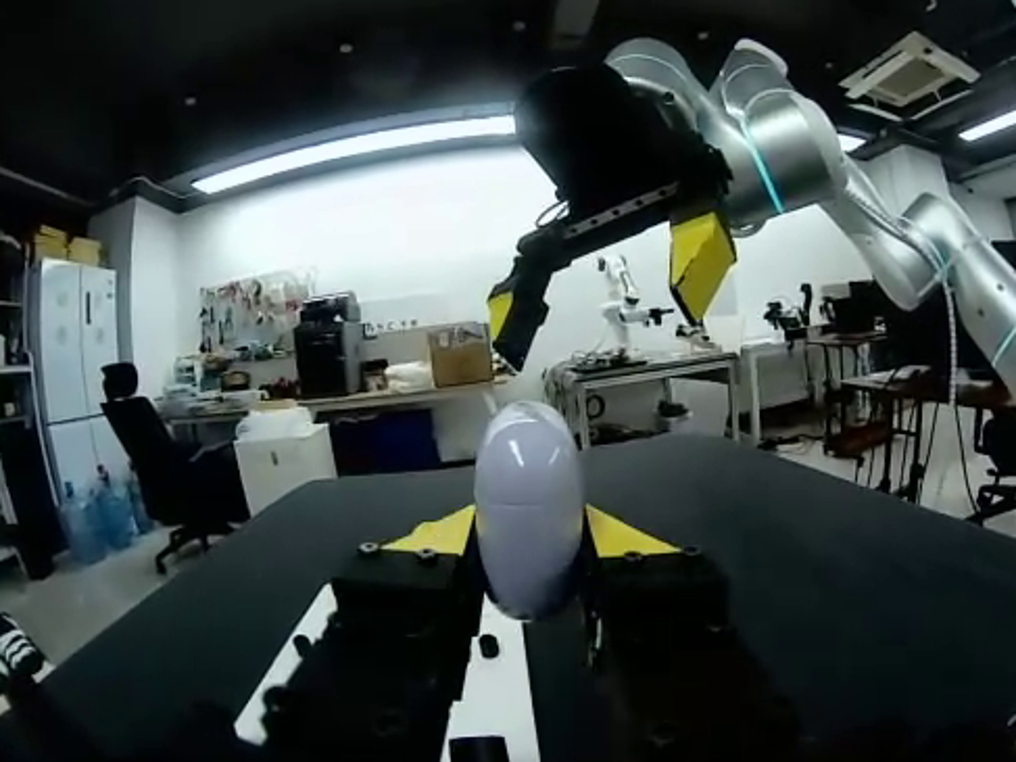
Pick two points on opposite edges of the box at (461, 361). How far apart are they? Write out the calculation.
True size ≈ 34.2 cm
Edges: (456, 324), (464, 383)
Size in pixels = √((464 - 456)² + (383 - 324)²) = 60 px
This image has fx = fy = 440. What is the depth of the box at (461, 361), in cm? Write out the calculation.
Depth = focal length × true size / size in pixels = 440 × 34.2 / 60 = 250.8 cm
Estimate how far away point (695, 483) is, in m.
0.471
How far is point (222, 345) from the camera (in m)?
2.896
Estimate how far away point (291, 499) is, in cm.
54.2
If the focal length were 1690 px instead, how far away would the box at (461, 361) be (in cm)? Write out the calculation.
Depth = focal length × true size / size in pixels = 1690 × 34.2 / 60 = 963.3 cm
